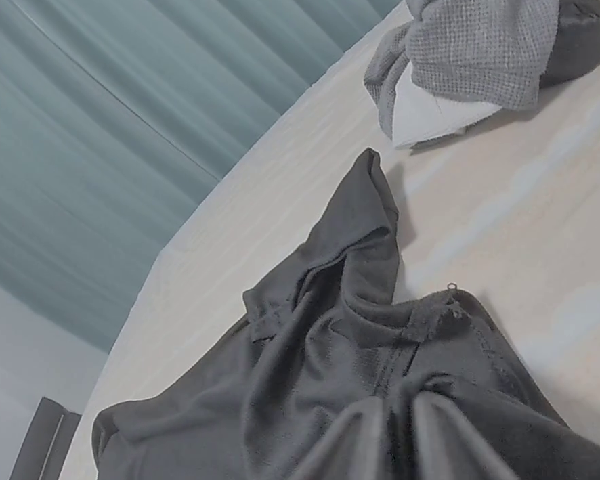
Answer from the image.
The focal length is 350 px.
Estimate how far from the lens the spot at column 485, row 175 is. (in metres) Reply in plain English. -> The estimated depth of the spot at column 485, row 175 from the camera is 0.178m.
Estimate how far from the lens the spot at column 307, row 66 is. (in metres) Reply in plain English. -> The estimated depth of the spot at column 307, row 66 from the camera is 1.318m.
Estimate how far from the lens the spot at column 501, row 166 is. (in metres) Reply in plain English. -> The estimated depth of the spot at column 501, row 166 from the camera is 0.171m.
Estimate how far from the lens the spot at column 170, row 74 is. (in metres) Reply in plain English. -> The estimated depth of the spot at column 170, row 74 from the camera is 1.351m.
